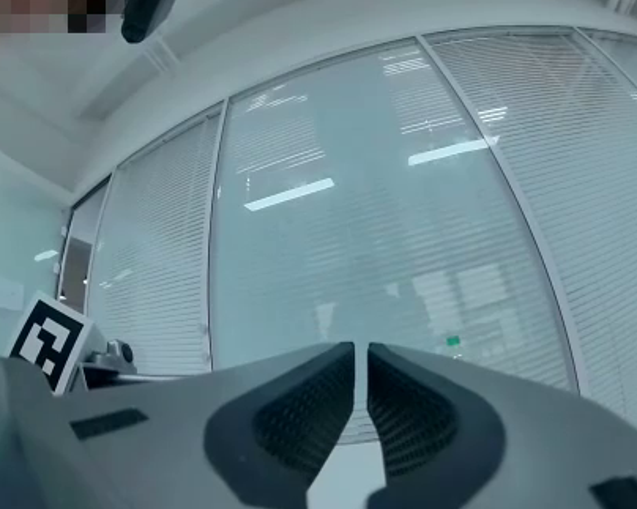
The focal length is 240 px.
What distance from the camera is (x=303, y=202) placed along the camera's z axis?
0.817 meters

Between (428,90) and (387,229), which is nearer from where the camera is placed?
(387,229)

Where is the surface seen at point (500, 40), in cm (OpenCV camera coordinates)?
(87.5, -108.9, 69.2)

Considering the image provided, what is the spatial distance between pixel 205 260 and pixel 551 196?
121.5 centimetres

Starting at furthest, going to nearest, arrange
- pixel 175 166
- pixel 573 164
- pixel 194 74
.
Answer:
1. pixel 194 74
2. pixel 175 166
3. pixel 573 164

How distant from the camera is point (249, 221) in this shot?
88.1 cm

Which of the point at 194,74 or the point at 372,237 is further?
the point at 194,74

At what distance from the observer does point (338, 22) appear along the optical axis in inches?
43.06

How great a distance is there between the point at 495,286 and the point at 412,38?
4.077ft

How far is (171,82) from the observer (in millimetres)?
1680

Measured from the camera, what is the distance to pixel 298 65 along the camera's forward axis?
1058 mm

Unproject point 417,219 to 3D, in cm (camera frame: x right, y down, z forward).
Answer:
(29.1, -10.1, 65.7)

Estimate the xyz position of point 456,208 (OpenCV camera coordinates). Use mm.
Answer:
(407, -133, 618)

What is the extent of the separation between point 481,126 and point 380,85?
18.70 inches

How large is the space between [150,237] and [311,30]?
5.008 ft

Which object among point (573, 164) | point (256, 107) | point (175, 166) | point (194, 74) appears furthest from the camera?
point (194, 74)

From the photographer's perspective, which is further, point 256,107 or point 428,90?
point 256,107

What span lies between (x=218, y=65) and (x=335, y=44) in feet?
3.142

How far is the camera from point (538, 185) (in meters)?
0.522

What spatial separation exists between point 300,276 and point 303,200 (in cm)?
26.4

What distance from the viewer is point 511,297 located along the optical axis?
507 mm

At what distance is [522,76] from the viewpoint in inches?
24.09

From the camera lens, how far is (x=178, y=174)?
1.165 metres
